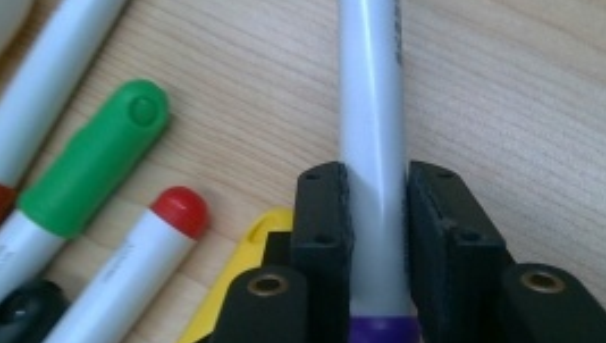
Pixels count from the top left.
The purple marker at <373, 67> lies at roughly 10.1 centimeters from the camera.
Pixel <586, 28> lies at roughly 13.3 centimeters from the camera.
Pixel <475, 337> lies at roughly 7.2 centimeters from the camera.
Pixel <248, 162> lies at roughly 14.1 centimeters from the camera.
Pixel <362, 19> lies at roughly 10.5 centimeters from the camera.
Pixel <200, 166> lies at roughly 14.3 centimeters from the camera.
